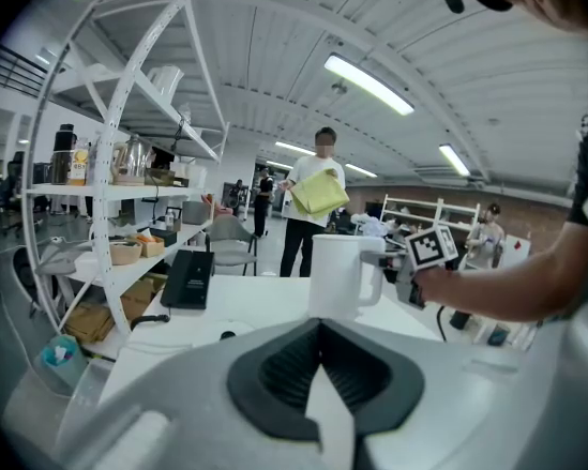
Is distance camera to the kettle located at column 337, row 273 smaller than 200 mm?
No.

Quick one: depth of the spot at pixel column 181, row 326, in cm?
Around 30.9 cm.

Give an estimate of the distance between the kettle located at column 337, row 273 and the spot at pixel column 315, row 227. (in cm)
It comes to 124.4 cm.

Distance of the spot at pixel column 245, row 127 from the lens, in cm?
Approximately 404.5 cm.

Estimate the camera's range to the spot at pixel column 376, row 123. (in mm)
Looks like 2478 mm.

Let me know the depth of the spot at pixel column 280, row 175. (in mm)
5040 mm, roughly.

